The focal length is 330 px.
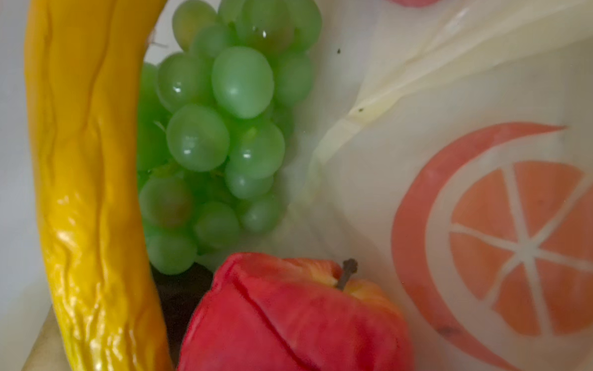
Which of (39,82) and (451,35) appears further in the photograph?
(451,35)

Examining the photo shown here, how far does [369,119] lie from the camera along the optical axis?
0.418 feet

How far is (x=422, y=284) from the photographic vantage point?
0.109 metres

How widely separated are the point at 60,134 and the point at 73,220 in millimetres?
19

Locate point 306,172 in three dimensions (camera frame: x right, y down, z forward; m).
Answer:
(0.004, -0.004, 0.140)

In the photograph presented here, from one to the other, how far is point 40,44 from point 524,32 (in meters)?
0.124

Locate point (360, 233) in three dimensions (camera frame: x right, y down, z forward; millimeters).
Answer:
(23, 17, 124)

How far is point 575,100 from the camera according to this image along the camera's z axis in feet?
0.311

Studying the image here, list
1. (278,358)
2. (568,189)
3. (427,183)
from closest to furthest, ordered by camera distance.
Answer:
1. (278,358)
2. (568,189)
3. (427,183)

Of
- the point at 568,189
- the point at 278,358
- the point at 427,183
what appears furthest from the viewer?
the point at 427,183

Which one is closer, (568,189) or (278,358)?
(278,358)

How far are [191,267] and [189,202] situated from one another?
25 millimetres

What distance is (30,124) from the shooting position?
8.0 cm

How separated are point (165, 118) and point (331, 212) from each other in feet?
0.222

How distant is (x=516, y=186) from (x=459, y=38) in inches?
1.84

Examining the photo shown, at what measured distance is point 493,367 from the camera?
0.094 m

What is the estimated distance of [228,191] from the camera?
4.90 inches

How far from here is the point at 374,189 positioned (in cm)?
12.3

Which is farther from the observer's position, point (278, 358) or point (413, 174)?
point (413, 174)

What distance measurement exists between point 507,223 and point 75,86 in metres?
0.118

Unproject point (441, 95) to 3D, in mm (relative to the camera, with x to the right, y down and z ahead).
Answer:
(46, -26, 114)

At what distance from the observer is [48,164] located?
7.9 centimetres

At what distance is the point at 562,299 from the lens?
0.089m
